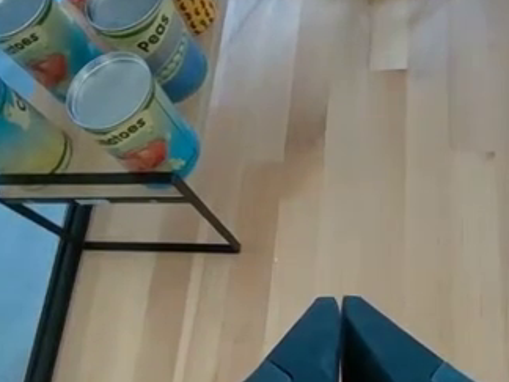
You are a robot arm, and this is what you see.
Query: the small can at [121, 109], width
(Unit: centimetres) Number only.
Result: 6.1
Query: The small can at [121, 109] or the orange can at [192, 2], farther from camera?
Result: orange can
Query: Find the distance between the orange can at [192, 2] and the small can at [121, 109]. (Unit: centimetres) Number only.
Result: 16.6
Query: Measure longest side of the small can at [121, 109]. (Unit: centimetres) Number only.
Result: 11.4
